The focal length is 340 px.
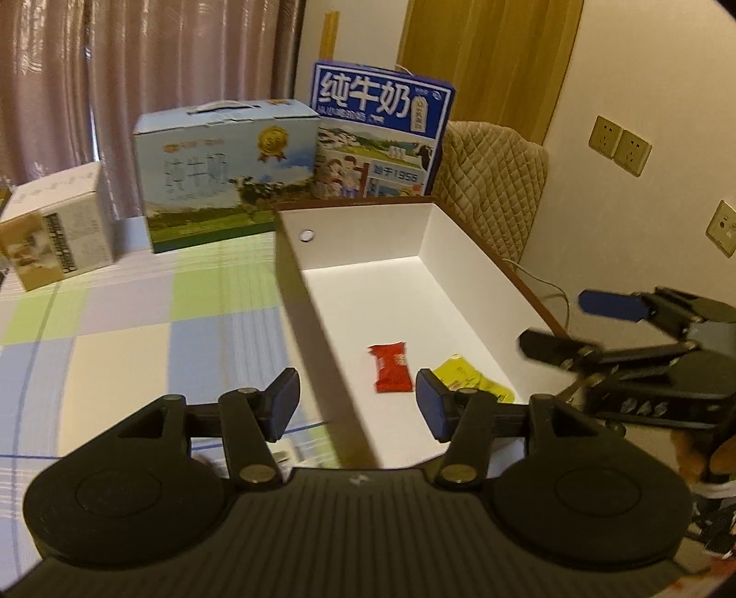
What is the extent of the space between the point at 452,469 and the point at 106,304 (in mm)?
493

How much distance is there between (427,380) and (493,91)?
77.2 cm

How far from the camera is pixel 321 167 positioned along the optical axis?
574 millimetres

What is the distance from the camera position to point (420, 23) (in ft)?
1.61

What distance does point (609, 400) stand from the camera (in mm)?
109

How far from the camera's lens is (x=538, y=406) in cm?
8.4

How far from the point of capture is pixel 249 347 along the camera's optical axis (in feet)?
1.28

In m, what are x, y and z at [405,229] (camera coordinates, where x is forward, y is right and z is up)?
(0.522, 0.067, 0.100)

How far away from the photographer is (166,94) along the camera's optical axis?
1009 mm

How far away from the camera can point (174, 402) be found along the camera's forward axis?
0.08 m

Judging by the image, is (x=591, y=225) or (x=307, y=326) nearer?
(x=307, y=326)

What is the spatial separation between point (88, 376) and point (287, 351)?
0.838 ft

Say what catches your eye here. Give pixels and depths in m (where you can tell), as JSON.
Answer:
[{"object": "small white carton", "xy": [55, 226]}, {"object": "yellow packet", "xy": [474, 378], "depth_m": 0.392}, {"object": "red snack packet", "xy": [390, 368], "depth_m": 0.380}, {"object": "white open box", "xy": [465, 258], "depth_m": 0.464}]

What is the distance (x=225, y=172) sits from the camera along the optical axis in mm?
450

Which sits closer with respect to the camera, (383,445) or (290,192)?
(383,445)

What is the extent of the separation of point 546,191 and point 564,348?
882mm

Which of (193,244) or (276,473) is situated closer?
(276,473)

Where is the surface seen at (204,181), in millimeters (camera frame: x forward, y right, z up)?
(442, -227, 162)
